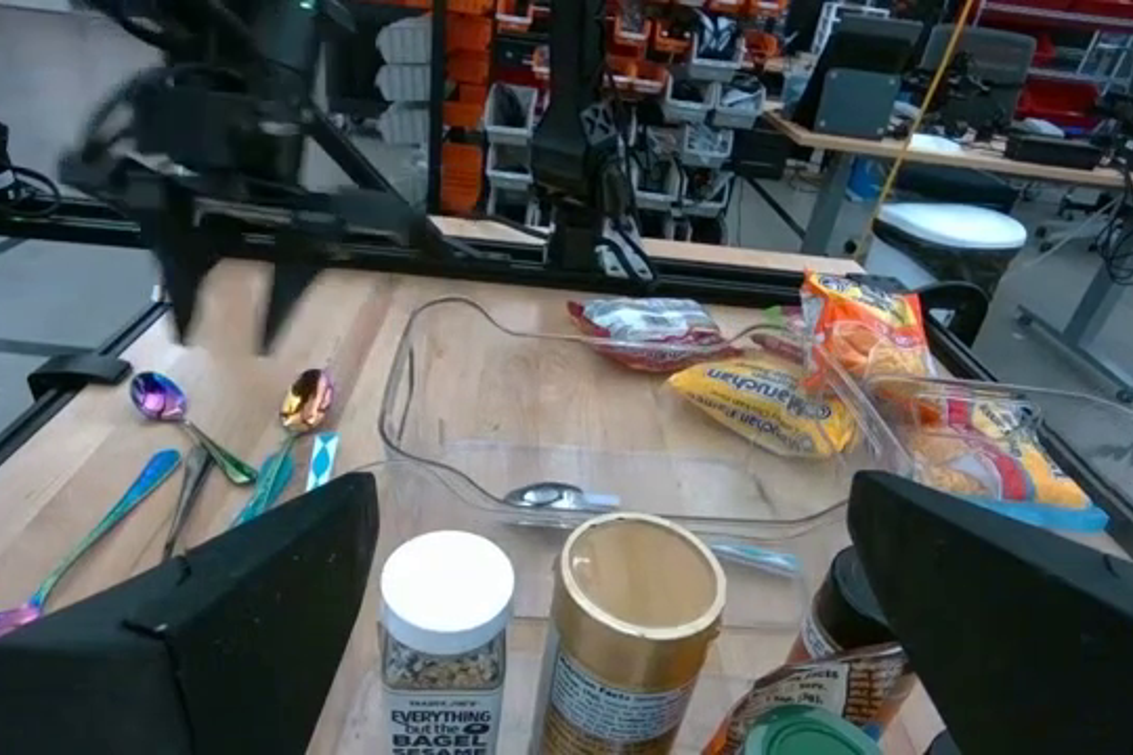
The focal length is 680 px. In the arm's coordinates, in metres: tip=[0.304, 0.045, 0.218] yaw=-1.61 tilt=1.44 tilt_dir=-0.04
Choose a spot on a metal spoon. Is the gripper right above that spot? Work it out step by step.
Metal spoon: pixel (158, 397)
Where the gripper would land: below the picture
Error right in the picture ≈ -0.265 m
Error up in the picture ≈ 0.309 m
Picture right, in the arm's axes = (cos(yaw), sin(yaw)) = (cos(-1.61), sin(-1.61)) = (-0.039, -0.999)
Picture up, in the arm's axes = (-sin(yaw), cos(yaw)) = (0.999, -0.039)
Move = error right · picture right + error up · picture up = -0.265 · (-0.039, -0.999) + 0.309 · (0.999, -0.039) = (0.319, 0.253) m
Target = tip + move = (0.304, 0.045) + (0.319, 0.253) = (0.623, 0.298) m
Length of the move = √(0.319² + 0.253²) = 0.407 m
Lined up (within 0.02 m)? 0.407 ≥ 0.02, so no
